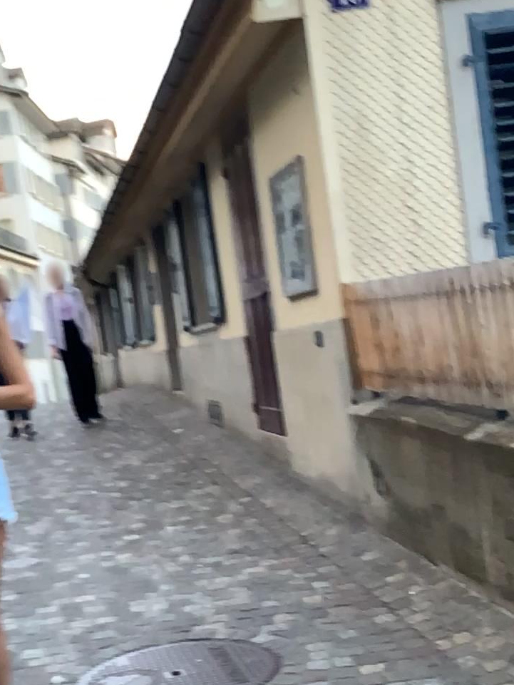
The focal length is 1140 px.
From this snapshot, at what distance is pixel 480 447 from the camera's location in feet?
13.8

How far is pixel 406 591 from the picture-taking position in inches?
184

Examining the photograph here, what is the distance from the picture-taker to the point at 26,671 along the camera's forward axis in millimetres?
4128

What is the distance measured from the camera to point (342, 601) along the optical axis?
464 centimetres

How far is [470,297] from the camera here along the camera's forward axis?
4.32m

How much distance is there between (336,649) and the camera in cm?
406
